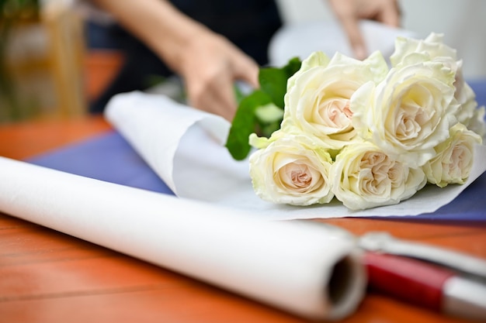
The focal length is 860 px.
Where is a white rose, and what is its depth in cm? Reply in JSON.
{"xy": [407, 111], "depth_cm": 60.7}
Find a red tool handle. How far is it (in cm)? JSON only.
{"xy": [407, 279], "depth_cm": 53.9}
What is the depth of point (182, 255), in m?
0.565
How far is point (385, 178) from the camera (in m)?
0.631
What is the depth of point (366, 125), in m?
0.608
